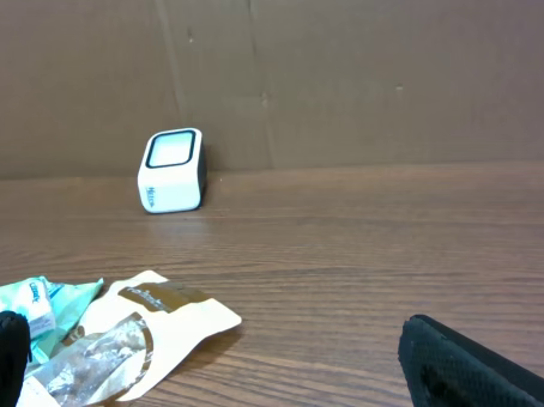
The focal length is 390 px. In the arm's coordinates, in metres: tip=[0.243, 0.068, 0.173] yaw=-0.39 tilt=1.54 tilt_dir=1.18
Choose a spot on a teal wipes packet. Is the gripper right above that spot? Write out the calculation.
Teal wipes packet: at (46, 305)
Where the gripper would land: below the image
Offset right in the image ≈ -0.171 m
Offset up in the image ≈ 0.182 m
Image right, in the arm's axes = (cos(yaw), sin(yaw)) = (cos(-0.39), sin(-0.39)) = (0.925, -0.380)
Image up, in the arm's axes = (-sin(yaw), cos(yaw)) = (0.380, 0.925)
Move = offset right × image right + offset up × image up = -0.171 × (0.925, -0.380) + 0.182 × (0.380, 0.925) = (-0.089, 0.233) m
Goal = tip + move = (0.243, 0.068) + (-0.089, 0.233) = (0.154, 0.301) m
Distance to move = √((-0.089)² + 0.233²) = 0.249 m
Lined up (within 0.02 m)? 0.249 ≥ 0.02, so no
